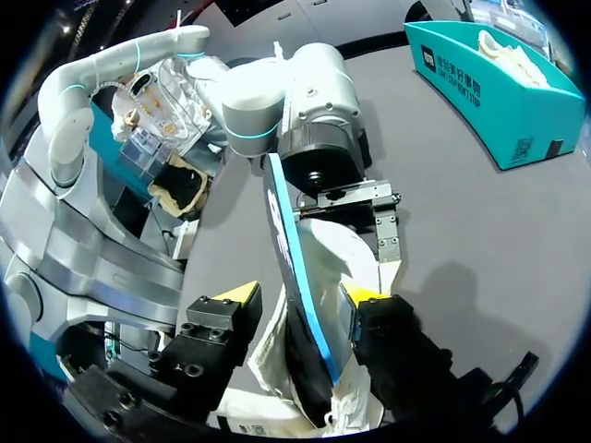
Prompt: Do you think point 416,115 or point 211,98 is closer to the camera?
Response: I'd say point 416,115.

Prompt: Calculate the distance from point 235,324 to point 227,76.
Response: Just about 316 millimetres.

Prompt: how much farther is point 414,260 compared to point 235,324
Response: Close to 116 millimetres.

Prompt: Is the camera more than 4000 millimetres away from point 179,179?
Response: no

